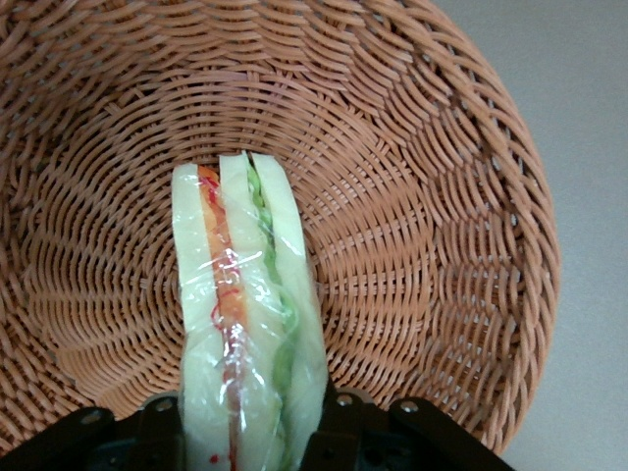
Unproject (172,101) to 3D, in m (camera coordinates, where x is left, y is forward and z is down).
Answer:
(0.070, 0.184, -0.068)

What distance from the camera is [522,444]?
22.6 centimetres

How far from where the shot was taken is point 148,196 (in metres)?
0.192

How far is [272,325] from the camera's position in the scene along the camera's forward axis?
0.131 metres

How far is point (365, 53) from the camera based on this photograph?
15.4 cm

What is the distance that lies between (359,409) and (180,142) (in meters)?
0.148

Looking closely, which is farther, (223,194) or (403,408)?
(223,194)

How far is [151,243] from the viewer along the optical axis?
197 mm

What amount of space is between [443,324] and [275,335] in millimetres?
103

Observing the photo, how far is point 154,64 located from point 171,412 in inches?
6.04

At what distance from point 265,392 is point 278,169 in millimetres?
90

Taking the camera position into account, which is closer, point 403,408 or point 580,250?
point 403,408

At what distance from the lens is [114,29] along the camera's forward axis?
0.516 feet

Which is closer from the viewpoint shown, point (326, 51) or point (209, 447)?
point (209, 447)

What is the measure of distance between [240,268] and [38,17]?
126 mm

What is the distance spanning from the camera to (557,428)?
0.732 ft

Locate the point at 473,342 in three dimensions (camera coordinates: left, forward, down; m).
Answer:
(-0.073, 0.178, 0.048)

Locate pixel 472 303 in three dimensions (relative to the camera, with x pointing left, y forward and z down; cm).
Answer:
(-7.4, 18.0, 3.0)

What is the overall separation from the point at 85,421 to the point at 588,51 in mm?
254

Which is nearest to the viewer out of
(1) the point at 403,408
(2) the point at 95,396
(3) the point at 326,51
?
(1) the point at 403,408

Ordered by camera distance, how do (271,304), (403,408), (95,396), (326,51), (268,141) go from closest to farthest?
(403,408) < (271,304) < (326,51) < (268,141) < (95,396)

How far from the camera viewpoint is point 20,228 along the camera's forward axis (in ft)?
0.642

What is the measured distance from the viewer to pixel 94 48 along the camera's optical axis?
162mm
